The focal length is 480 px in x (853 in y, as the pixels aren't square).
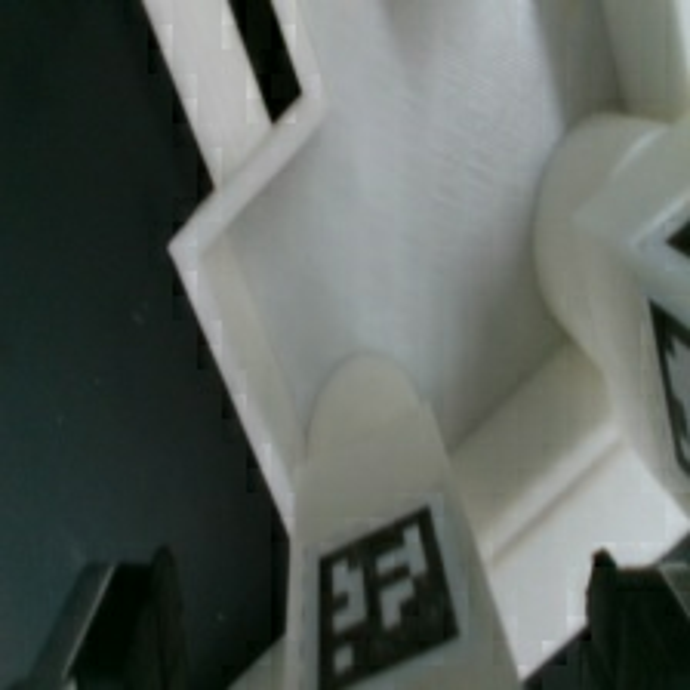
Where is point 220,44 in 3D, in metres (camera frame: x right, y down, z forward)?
(-0.027, -0.034, 0.100)

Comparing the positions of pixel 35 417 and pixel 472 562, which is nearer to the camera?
pixel 472 562

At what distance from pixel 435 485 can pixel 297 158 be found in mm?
57

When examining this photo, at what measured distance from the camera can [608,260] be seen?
0.298ft

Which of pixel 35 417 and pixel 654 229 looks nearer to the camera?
pixel 654 229

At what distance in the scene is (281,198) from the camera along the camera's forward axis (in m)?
0.12

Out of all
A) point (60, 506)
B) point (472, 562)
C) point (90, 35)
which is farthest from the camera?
point (60, 506)

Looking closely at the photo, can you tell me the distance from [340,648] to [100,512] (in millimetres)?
89

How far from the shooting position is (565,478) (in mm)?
110

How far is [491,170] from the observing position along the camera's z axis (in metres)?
0.12

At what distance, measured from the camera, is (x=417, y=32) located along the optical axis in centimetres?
11.6

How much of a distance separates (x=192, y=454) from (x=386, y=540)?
68 millimetres

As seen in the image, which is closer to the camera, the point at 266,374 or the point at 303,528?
the point at 303,528

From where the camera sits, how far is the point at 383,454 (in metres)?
0.10

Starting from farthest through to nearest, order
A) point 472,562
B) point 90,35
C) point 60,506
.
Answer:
point 60,506
point 90,35
point 472,562

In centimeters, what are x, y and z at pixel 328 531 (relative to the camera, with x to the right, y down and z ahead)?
(-0.4, 2.0, 9.1)

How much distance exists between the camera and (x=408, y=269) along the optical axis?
12.6cm

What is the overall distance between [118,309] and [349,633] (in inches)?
3.22

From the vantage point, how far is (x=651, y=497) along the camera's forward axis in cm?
11.1

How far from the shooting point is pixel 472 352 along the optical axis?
0.430 feet

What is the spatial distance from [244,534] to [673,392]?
0.341ft

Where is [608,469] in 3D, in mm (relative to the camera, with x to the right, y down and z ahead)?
(58, 16, 109)

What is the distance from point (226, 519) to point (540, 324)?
0.09m
